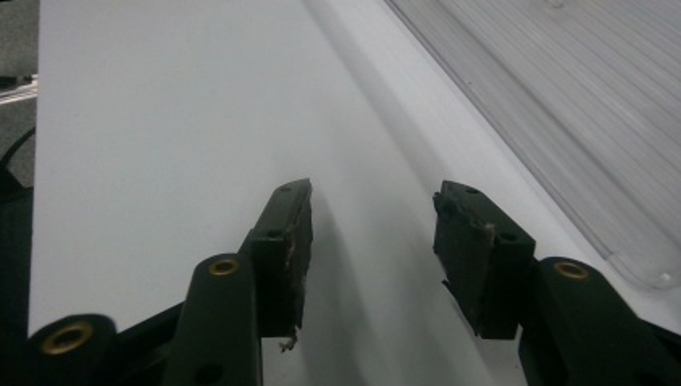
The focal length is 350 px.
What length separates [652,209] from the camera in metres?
0.119

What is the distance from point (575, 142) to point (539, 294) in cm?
9.5

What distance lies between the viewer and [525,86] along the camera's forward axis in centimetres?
14.9

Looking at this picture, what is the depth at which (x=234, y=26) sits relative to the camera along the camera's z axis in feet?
0.554

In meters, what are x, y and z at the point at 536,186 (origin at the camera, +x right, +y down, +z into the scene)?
(0.069, -0.002, 0.123)

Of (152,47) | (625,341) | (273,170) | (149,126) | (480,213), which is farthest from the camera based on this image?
(152,47)

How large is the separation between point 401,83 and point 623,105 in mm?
92

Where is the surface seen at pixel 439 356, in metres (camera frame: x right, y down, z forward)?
(0.027, 0.044, 0.095)

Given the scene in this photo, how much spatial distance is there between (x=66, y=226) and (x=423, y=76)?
140 millimetres

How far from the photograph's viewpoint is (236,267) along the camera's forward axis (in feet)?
0.217

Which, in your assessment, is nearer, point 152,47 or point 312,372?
point 312,372

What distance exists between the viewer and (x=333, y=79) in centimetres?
15.0

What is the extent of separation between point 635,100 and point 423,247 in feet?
0.393

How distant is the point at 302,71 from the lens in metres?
0.153

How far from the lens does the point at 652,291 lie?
10.1 centimetres

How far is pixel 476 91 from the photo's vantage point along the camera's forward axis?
147mm

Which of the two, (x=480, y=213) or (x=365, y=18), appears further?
(x=365, y=18)

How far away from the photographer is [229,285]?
6.2 centimetres

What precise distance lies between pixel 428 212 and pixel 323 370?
58 mm

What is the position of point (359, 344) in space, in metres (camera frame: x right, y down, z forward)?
(0.005, 0.042, 0.097)

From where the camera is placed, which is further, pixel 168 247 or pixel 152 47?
pixel 152 47

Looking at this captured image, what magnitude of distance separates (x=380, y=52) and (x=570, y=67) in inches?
3.36

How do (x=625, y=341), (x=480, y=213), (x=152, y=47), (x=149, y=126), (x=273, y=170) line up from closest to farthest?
(x=625, y=341), (x=480, y=213), (x=273, y=170), (x=149, y=126), (x=152, y=47)
